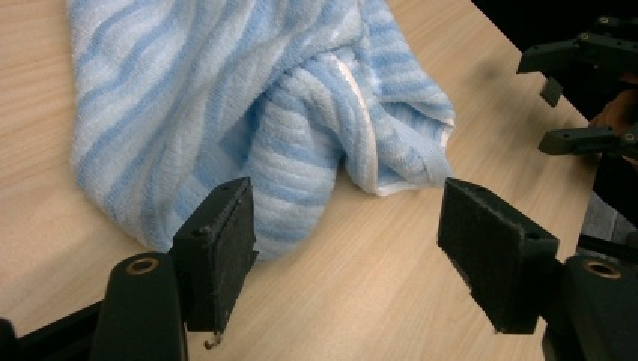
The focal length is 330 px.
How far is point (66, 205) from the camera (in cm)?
13.9
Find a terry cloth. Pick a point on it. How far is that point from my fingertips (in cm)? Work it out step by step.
Where the fingertips would meet: at (346, 202), depth ≈ 11.4 cm
Terry cloth: at (264, 91), depth ≈ 14.0 cm
Forward = object depth − fingertip depth = 14.0 − 11.4 = 2.6 cm
Right of the fingertips ≈ -3.3 cm
Down from the fingertips ≈ -4.6 cm
Straight-line distance = √(forward² + right² + down²) = √(2.6² + (-3.3)² + (-4.6)²) = 6.2 cm
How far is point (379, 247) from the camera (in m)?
0.193
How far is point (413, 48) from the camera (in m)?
0.293
